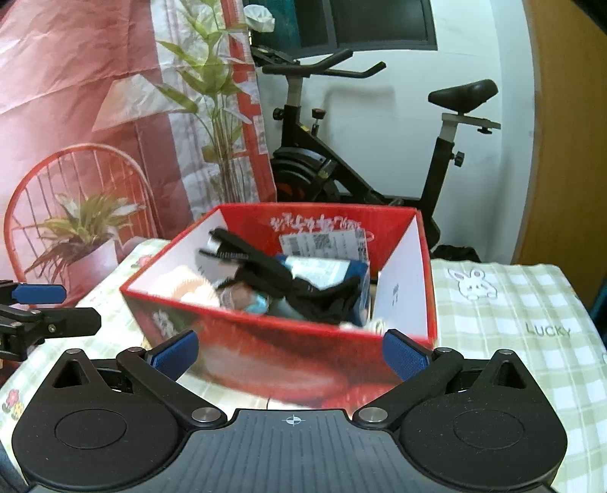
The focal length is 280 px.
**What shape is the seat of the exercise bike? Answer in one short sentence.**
It is a saddle shape, wider at the back and narrower at the front.

**Quick check: how far is the spot at pixel (x=302, y=260) from the spot at pixel (x=425, y=151)? Measure in centimetres. Reply in plain English.**
A string stretched from the spot at pixel (x=302, y=260) to the spot at pixel (x=425, y=151) would measure 98.3 cm.

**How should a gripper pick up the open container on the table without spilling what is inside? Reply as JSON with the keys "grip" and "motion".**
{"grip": "hold opposite side walls firmly without crushing them", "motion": "lift slowly and keep it level"}

**What depth would a depth sensor at the camera report for the spot located at (x=326, y=271)? Measure in centimetres. Reply in plain English.**
The camera sees the spot located at (x=326, y=271) at a depth of 35.7 cm.

**Please determine how far apart the spot located at (x=326, y=271) and the spot at pixel (x=344, y=342) are. Measure in centimetres. Reply in plain English.**
In the real scene, the spot located at (x=326, y=271) and the spot at pixel (x=344, y=342) are separated by 17.4 cm, point to point.

**Does the camera see the spot at pixel (x=425, y=151) from a shorter distance than the spot at pixel (x=344, y=342)? Write 1 for yes and 0 for no.**
0

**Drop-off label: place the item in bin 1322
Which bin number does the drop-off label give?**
Bin 1322

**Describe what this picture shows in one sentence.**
A robot gripper with blue-padded fingers faces an open red box of assorted items on a checked tablecloth, with an exercise bike behind it.

